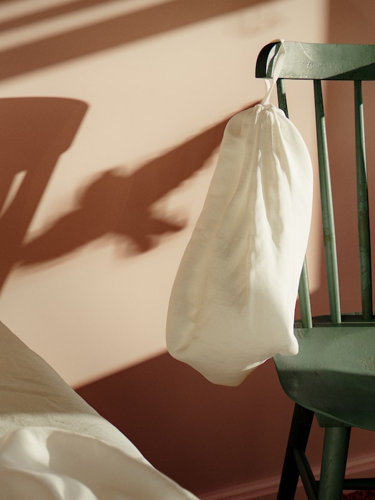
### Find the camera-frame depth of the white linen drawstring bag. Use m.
1.07m.

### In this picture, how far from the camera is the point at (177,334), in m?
The point at (177,334) sits about 1.10m away.

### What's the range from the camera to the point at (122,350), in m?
1.33m, roughly.

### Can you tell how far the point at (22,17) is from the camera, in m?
The depth is 1.16m.

